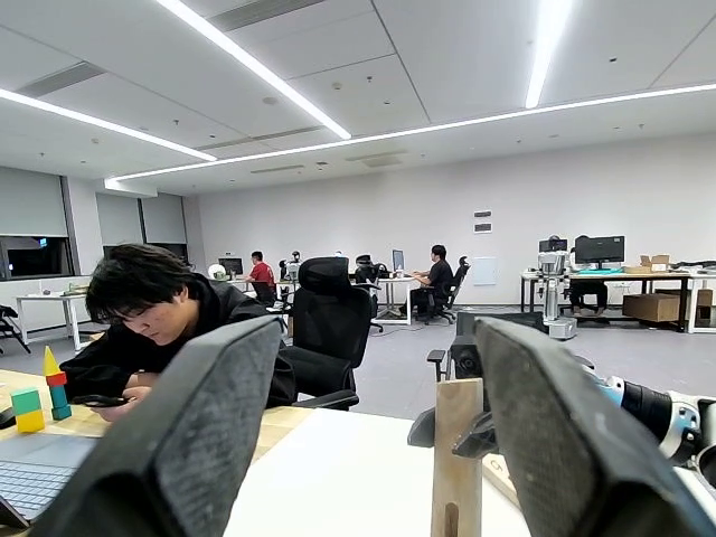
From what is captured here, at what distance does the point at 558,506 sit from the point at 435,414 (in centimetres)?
23.9

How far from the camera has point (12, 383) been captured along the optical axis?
3.317 ft

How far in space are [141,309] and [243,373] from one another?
2.639ft

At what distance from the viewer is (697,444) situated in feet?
0.973

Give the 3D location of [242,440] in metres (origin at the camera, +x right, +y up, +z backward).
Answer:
(-0.028, -0.032, -0.075)

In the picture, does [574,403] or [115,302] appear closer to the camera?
[574,403]

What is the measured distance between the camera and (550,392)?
0.205ft

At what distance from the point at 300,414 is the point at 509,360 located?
751 millimetres

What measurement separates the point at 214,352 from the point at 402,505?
0.512 m

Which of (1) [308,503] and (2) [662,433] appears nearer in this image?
(2) [662,433]

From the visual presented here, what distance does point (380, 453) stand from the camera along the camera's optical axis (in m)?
0.607

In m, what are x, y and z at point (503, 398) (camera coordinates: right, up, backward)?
(0.032, -0.025, -0.081)

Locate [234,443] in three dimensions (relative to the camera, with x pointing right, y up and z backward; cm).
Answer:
(-2.8, -3.2, -7.2)

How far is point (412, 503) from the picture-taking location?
48.6 cm

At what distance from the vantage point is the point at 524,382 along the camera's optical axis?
72 mm

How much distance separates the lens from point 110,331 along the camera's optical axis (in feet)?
2.945

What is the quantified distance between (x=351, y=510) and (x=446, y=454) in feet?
0.913

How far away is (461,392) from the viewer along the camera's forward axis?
0.923ft

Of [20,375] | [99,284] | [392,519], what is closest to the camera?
[392,519]

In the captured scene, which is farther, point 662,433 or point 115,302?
point 115,302

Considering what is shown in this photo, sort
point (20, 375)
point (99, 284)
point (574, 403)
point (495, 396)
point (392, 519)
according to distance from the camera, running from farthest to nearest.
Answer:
1. point (20, 375)
2. point (99, 284)
3. point (392, 519)
4. point (495, 396)
5. point (574, 403)

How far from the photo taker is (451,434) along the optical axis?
279mm

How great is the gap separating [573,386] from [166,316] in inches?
34.11
